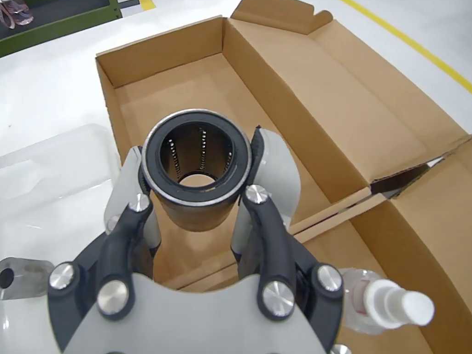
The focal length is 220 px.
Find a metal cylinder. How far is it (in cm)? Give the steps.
Pixel: (18, 279)
Edge pixels: (18, 299), (23, 258)
Span in pixels = √((23 - 18)² + (299 - 258)²) = 41 px
Real span ≈ 3.8 cm
Distance = focal length · real span / span in pixels = 220 · 3.8 / 41 = 20.4 cm
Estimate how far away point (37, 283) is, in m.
0.21
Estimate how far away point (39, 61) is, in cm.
43.7
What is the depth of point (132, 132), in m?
0.33
